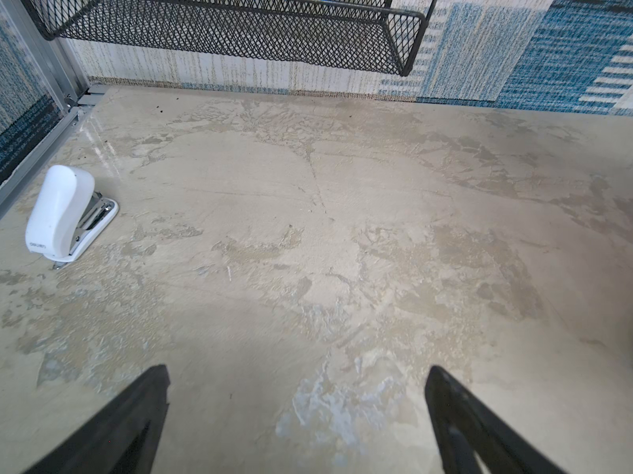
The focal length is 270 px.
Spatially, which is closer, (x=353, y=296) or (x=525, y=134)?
(x=353, y=296)

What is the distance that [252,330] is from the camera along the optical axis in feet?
0.567

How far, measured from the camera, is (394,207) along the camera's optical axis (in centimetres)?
25.9

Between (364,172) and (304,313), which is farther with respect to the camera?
(364,172)

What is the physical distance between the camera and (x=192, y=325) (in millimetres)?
169

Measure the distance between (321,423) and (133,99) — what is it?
1.249 ft

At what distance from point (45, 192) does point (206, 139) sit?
0.501 ft

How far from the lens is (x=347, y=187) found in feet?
0.874

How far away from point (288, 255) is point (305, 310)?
44mm

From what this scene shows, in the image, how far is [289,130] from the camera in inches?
12.30

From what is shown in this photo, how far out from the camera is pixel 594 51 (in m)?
0.414

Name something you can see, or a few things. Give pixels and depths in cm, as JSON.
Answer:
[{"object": "white stapler", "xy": [61, 213], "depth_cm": 16.3}]

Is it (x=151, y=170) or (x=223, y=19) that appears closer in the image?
(x=151, y=170)

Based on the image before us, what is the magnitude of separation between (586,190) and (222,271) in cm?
38.7

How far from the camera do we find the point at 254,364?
0.161m

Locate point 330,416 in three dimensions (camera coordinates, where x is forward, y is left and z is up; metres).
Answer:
(0.153, -0.007, -0.094)

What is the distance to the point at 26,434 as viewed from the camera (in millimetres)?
126

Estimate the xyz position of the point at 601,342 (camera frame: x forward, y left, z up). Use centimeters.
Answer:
(20.6, -19.7, -6.8)
